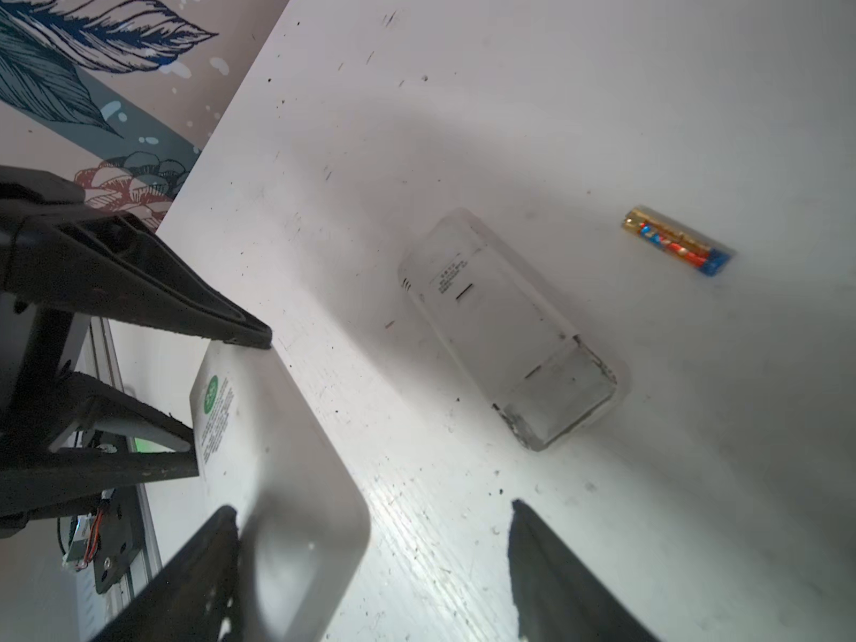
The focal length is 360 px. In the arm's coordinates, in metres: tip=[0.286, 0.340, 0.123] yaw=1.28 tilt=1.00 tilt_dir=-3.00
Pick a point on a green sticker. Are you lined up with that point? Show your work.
Green sticker: at (211, 391)
Where the gripper would land, going straight down: (371, 521)
Offset right in the image ≈ -0.079 m
Offset up in the image ≈ 0.042 m
Image right, in the arm's axes = (cos(yaw), sin(yaw)) = (cos(1.28), sin(1.28)) = (0.287, 0.958)
Image up, in the arm's axes = (-sin(yaw), cos(yaw)) = (-0.958, 0.287)
Move = offset right × image right + offset up × image up = -0.079 × (0.287, 0.958) + 0.042 × (-0.958, 0.287) = (-0.063, -0.064) m
Target = tip + move = (0.286, 0.340) + (-0.063, -0.064) = (0.223, 0.276) m
Length of the move = √((-0.063)² + (-0.064)²) = 0.090 m
Lined up (within 0.02 m)? 0.090 ≥ 0.02, so no
